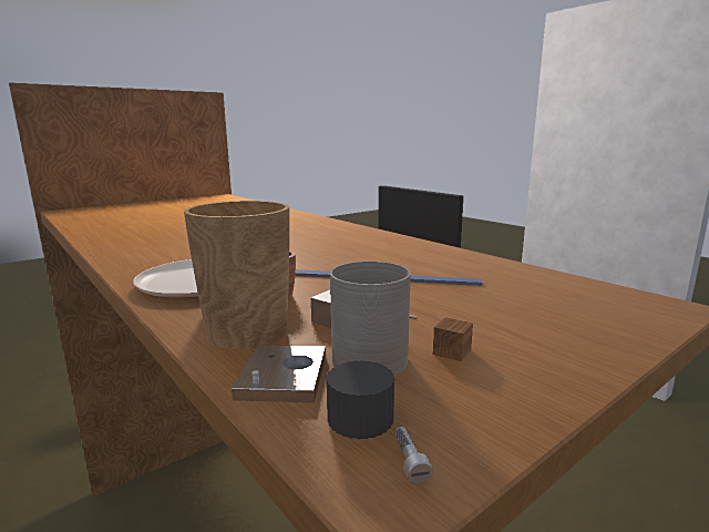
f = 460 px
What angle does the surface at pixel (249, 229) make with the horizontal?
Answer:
about 88°
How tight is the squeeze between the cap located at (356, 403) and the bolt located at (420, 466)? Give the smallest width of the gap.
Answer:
about 1.1 centimetres
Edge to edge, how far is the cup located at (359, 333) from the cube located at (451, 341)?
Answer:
about 2.4 centimetres
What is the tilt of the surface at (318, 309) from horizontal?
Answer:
about 90°
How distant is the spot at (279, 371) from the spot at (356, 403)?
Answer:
about 9.2 centimetres
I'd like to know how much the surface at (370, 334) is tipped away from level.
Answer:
about 90°
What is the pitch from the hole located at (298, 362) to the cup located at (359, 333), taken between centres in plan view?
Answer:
about 6.3 centimetres
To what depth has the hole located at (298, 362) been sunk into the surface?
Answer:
about 0.9 centimetres
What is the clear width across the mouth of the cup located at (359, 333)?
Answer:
about 6.2 centimetres
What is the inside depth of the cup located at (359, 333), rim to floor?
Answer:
about 7.5 centimetres
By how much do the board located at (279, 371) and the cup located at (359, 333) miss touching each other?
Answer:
about 0.6 centimetres
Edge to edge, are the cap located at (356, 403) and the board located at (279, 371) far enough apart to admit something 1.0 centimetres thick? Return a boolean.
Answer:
true
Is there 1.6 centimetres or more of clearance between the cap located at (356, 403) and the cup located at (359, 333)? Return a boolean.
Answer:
true
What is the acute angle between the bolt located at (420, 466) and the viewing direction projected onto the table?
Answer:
about 11°
